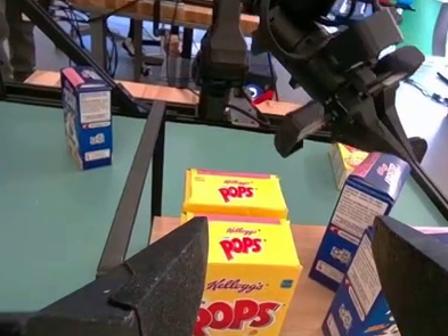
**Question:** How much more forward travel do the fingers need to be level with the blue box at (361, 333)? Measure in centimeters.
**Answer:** 11.0 cm

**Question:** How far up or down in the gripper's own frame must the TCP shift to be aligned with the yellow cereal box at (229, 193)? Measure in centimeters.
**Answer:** Down 4.7 cm

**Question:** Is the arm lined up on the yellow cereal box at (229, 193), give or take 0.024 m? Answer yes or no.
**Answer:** No

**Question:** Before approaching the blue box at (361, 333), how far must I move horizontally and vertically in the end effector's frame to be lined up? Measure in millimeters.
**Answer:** Right 58 mm, down 143 mm

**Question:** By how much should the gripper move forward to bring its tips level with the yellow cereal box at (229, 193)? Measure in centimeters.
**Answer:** 13.9 cm

